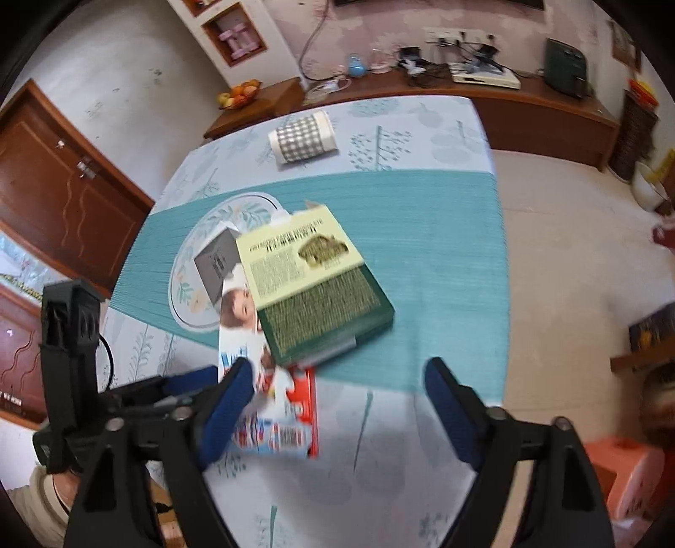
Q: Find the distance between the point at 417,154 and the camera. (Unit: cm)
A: About 27 cm
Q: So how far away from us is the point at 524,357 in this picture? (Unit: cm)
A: About 67 cm
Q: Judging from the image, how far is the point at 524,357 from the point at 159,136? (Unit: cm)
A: About 294 cm
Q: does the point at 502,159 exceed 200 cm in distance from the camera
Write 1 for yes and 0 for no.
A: 0
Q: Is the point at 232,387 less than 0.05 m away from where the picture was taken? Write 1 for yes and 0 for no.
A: 0
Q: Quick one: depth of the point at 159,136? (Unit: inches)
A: About 64 in
